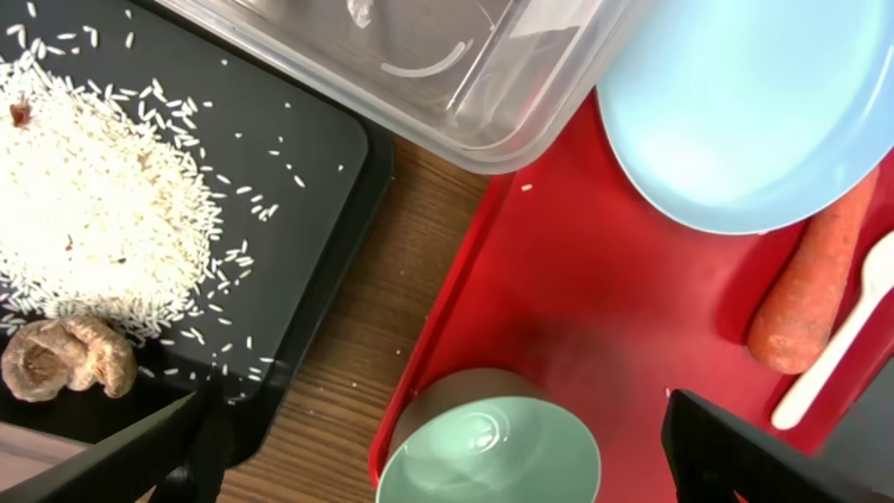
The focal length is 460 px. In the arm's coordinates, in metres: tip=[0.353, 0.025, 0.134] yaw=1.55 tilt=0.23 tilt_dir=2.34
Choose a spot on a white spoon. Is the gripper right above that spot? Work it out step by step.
White spoon: pixel (802, 393)
Spot straight below the gripper: (401, 236)
Error right in the image ≈ 0.265 m
Error up in the image ≈ -0.115 m
Image right, in the arm's axes = (cos(yaw), sin(yaw)) = (cos(1.55), sin(1.55)) = (0.021, 1.000)
Image up, in the arm's axes = (-sin(yaw), cos(yaw)) = (-1.000, 0.021)
Move = error right × image right + error up × image up = 0.265 × (0.021, 1.000) + (-0.115) × (-1.000, 0.021) = (0.121, 0.263) m
New position = tip + move = (0.353, 0.025) + (0.121, 0.263) = (0.474, 0.288) m
Length of the move = √(0.121² + 0.263²) = 0.289 m
Lined up (within 0.02 m)? 0.289 ≥ 0.02, so no
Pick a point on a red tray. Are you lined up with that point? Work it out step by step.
Red tray: pixel (601, 299)
Spot straight below the gripper: (401, 236)
Error right in the image ≈ 0.114 m
Error up in the image ≈ -0.041 m
Image right, in the arm's axes = (cos(yaw), sin(yaw)) = (cos(1.55), sin(1.55)) = (0.021, 1.000)
Image up, in the arm's axes = (-sin(yaw), cos(yaw)) = (-1.000, 0.021)
Move = error right × image right + error up × image up = 0.114 × (0.021, 1.000) + (-0.041) × (-1.000, 0.021) = (0.043, 0.113) m
New position = tip + move = (0.353, 0.025) + (0.043, 0.113) = (0.396, 0.138) m
Length of the move = √(0.043² + 0.113²) = 0.121 m
Lined up (within 0.02 m)? 0.121 ≥ 0.02, so no
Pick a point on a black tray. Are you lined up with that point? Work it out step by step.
Black tray: pixel (277, 306)
Spot straight below the gripper: (401, 236)
Error right in the image ≈ -0.064 m
Error up in the image ≈ -0.035 m
Image right, in the arm's axes = (cos(yaw), sin(yaw)) = (cos(1.55), sin(1.55)) = (0.021, 1.000)
Image up, in the arm's axes = (-sin(yaw), cos(yaw)) = (-1.000, 0.021)
Move = error right × image right + error up × image up = -0.064 × (0.021, 1.000) + (-0.035) × (-1.000, 0.021) = (0.034, -0.065) m
New position = tip + move = (0.353, 0.025) + (0.034, -0.065) = (0.387, -0.040) m
Length of the move = √(0.034² + (-0.065)²) = 0.073 m
Lined up (within 0.02 m)? 0.073 ≥ 0.02, so no
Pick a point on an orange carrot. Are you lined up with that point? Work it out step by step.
Orange carrot: pixel (792, 322)
Spot straight below the gripper: (401, 236)
Error right in the image ≈ 0.218 m
Error up in the image ≈ -0.049 m
Image right, in the arm's axes = (cos(yaw), sin(yaw)) = (cos(1.55), sin(1.55)) = (0.021, 1.000)
Image up, in the arm's axes = (-sin(yaw), cos(yaw)) = (-1.000, 0.021)
Move = error right × image right + error up × image up = 0.218 × (0.021, 1.000) + (-0.049) × (-1.000, 0.021) = (0.054, 0.217) m
New position = tip + move = (0.353, 0.025) + (0.054, 0.217) = (0.407, 0.242) m
Length of the move = √(0.054² + 0.217²) = 0.224 m
Lined up (within 0.02 m)? 0.224 ≥ 0.02, so no
